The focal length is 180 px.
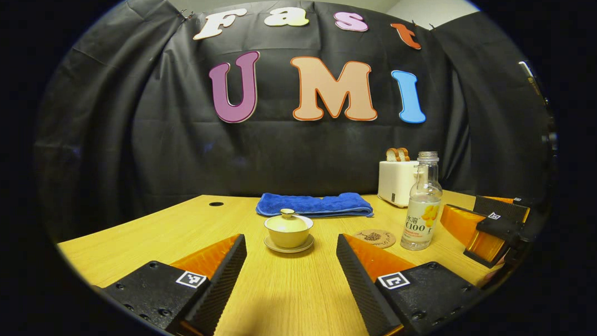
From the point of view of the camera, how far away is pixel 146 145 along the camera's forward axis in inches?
20.72

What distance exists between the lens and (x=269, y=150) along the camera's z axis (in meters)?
0.681

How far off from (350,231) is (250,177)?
47.5 cm

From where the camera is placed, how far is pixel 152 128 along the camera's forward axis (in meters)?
0.540

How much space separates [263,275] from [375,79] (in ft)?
2.712

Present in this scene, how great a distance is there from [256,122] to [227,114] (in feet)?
0.410

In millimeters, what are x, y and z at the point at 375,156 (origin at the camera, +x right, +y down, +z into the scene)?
(311, -51, 680)

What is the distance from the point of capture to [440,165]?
669 mm

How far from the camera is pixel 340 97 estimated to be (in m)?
0.631

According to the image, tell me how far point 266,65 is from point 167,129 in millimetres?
515

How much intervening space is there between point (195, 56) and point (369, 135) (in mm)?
911

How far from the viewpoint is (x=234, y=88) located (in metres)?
0.606

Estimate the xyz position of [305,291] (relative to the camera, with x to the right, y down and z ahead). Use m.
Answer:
(0.009, 0.176, 0.173)

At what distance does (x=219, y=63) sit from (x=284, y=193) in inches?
27.85

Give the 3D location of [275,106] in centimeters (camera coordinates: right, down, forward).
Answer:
(-8.8, -26.2, 64.3)

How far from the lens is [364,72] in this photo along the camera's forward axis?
24.45 inches

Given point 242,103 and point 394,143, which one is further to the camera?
point 394,143

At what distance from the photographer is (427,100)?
635mm

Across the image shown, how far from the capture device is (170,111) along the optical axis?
0.590m

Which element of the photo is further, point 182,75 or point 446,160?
point 446,160

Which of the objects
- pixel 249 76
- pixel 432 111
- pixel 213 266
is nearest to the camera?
pixel 213 266

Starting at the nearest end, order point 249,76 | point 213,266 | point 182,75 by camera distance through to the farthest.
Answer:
point 213,266 < point 249,76 < point 182,75

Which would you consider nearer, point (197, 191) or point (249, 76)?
point (249, 76)
